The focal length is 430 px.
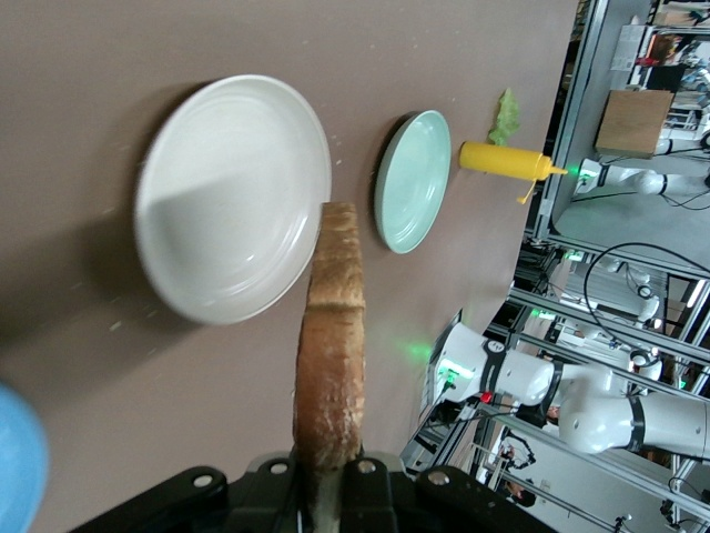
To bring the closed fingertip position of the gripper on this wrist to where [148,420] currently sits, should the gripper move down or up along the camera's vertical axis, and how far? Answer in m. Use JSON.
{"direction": "down", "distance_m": 0.064}

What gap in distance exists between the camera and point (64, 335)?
281 millimetres

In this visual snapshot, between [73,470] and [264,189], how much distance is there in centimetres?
26.2

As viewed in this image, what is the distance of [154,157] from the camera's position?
0.907 feet

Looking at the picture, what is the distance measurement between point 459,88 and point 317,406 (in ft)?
2.29

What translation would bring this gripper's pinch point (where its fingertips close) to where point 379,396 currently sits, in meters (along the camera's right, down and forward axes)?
(0.051, 0.178, 0.656)

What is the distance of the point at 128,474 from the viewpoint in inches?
14.14

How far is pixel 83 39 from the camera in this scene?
0.24 m

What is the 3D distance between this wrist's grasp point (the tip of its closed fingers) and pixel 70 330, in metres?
0.22

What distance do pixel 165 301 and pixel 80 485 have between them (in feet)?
0.50

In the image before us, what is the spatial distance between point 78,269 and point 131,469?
0.621 ft

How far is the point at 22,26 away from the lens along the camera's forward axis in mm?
218

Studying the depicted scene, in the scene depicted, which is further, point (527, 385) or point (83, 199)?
point (527, 385)

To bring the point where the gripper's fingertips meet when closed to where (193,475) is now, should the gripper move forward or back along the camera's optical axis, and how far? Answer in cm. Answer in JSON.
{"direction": "back", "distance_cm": 5.4}

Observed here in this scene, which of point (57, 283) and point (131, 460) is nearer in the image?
point (57, 283)

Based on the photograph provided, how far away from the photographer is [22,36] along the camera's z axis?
219mm

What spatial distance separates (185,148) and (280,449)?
0.41 metres

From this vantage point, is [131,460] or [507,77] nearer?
[131,460]

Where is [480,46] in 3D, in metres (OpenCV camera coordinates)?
(0.208, -0.383, 0.726)

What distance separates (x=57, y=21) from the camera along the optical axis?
0.751 feet

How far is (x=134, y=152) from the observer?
28.4 centimetres

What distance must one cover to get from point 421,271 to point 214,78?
1.831 feet

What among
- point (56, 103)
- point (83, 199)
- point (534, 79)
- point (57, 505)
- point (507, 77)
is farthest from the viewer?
point (534, 79)

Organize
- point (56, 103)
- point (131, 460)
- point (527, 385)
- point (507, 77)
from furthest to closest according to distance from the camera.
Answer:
point (527, 385) > point (507, 77) > point (131, 460) > point (56, 103)

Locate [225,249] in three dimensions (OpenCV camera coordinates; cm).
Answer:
(-11.3, -1.9, 36.6)

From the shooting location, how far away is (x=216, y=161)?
1.086 feet

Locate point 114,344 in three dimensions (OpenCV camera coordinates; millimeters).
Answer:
(-179, 54, 314)
